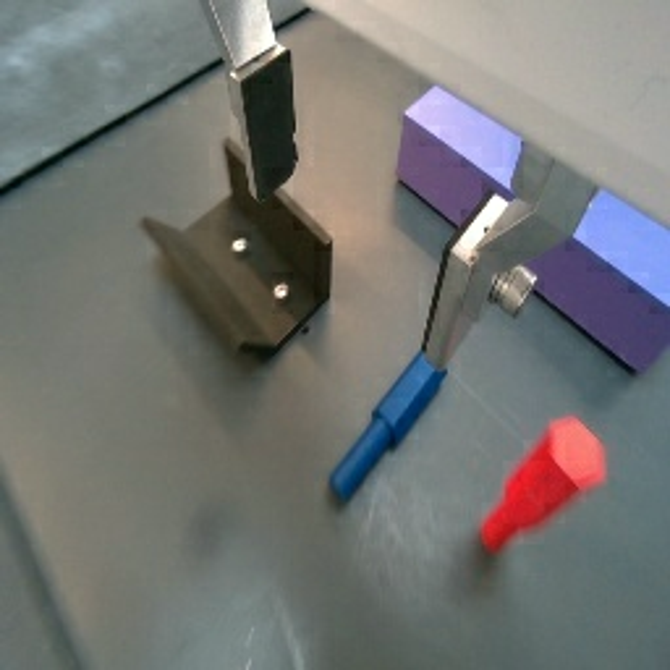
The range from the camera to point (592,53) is two inches.
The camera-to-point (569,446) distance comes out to seven inches.
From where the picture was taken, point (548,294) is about twelve inches away.
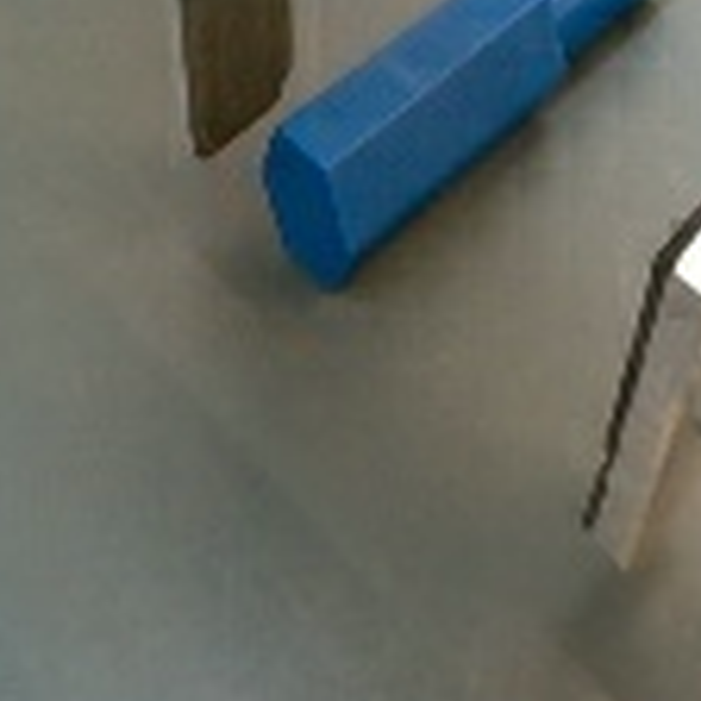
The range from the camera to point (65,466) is six inches.
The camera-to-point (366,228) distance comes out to six inches.
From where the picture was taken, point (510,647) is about five inches away.
